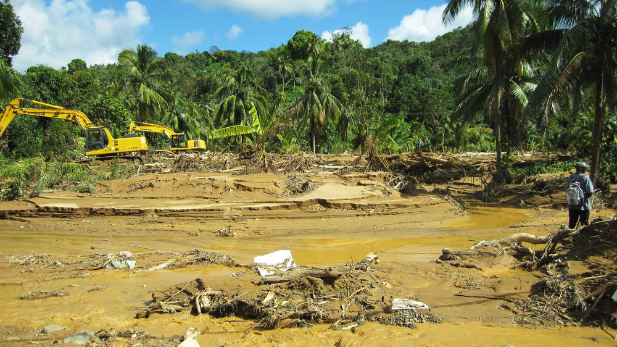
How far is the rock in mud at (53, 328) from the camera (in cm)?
446.5
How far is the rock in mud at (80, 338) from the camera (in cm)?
423.0
